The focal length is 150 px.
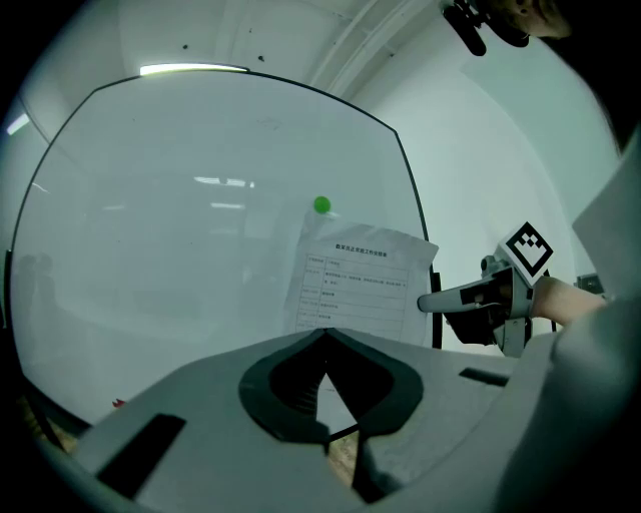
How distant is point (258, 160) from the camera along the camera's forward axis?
0.20m

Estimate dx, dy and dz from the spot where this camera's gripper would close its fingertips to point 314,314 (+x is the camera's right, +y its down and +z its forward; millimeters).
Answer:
(-16, 26, 84)

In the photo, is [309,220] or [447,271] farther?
[447,271]

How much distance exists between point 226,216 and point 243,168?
8.1 cm

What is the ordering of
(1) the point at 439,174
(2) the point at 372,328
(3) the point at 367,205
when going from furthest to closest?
(1) the point at 439,174, (3) the point at 367,205, (2) the point at 372,328

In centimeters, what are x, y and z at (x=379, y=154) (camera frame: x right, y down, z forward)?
(15.4, -26.7, 34.5)

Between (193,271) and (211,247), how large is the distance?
0.114 feet

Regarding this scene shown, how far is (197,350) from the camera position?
0.422 ft

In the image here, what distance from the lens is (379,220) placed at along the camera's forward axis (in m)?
0.29

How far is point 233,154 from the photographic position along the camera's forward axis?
7.38 inches

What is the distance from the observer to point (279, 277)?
187mm

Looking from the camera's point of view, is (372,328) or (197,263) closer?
(197,263)

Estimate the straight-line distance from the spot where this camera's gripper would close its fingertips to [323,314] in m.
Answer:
0.09

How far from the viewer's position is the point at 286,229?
7.97 inches

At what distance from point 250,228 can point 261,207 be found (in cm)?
3.4

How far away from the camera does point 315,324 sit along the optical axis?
191mm

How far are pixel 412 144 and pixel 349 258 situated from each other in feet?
4.06

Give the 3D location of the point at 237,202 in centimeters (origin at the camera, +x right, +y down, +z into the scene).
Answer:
(-11.1, -7.0, 18.1)

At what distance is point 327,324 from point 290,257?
0.10 m

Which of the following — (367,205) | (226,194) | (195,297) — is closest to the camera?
(195,297)

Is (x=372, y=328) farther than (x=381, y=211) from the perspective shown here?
No

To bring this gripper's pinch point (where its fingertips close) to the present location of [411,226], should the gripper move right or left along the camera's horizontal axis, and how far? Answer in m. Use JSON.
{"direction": "right", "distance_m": 0.213}

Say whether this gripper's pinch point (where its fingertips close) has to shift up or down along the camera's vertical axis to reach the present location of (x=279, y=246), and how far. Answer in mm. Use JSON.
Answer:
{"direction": "up", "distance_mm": 64}

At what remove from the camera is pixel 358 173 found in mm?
289

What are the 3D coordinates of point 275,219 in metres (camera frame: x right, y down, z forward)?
(-0.062, -0.048, 0.198)

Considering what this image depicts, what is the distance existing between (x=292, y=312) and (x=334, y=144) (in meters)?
0.33

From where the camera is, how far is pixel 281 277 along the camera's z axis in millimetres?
188
